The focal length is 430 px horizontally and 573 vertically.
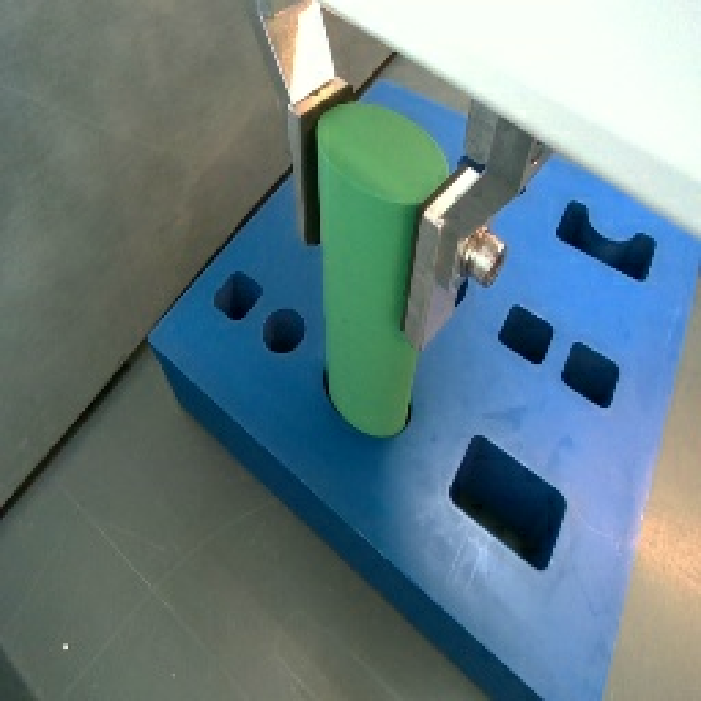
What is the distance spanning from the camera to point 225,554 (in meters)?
0.22

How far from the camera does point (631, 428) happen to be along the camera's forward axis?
0.19 m

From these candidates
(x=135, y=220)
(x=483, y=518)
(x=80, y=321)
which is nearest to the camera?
(x=483, y=518)

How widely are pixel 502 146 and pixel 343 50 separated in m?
0.33

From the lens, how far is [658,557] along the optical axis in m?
0.21

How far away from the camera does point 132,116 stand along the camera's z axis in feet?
0.91

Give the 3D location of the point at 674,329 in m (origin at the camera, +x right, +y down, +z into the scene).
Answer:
(0.169, -0.009, 0.216)

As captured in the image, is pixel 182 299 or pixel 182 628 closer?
pixel 182 628

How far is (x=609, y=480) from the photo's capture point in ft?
0.60

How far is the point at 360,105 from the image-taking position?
0.14 metres

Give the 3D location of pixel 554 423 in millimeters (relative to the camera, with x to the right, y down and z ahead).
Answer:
(97, 24, 195)

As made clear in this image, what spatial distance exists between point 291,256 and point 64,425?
153 millimetres

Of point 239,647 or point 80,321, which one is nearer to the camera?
point 239,647

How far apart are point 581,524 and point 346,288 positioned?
0.399 feet

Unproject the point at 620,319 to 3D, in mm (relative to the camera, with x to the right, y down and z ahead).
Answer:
(144, -13, 220)

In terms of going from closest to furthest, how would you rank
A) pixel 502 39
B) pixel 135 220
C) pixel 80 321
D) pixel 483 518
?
pixel 502 39 → pixel 483 518 → pixel 80 321 → pixel 135 220

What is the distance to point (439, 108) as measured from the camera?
0.31m

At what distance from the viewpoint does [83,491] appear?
0.24m

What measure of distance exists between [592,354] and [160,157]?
0.28 m

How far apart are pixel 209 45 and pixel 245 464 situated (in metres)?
0.23

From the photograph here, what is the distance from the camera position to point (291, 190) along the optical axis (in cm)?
27.4

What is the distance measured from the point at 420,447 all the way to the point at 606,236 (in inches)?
6.09

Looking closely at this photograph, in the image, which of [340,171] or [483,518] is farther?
[483,518]
